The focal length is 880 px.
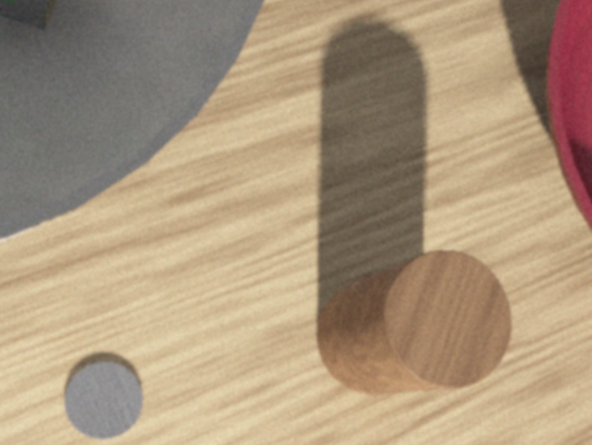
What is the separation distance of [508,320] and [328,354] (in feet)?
0.177

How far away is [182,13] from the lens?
0.222 metres

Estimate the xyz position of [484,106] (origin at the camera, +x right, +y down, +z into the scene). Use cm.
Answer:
(6.0, -3.6, 28.1)

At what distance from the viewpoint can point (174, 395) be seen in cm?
23.4

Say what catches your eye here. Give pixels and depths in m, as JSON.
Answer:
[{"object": "coin", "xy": [102, 400], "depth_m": 0.226}, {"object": "cylinder", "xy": [417, 327], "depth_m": 0.203}]

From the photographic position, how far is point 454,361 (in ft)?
0.668

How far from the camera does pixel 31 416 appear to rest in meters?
0.222

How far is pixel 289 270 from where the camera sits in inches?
9.87

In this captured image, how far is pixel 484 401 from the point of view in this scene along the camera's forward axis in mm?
260

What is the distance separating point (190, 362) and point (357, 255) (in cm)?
5.9

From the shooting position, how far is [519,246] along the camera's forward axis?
27.4 centimetres

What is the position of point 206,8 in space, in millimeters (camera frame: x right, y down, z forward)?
(-21, -51, 214)

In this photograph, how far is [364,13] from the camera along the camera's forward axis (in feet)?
0.904
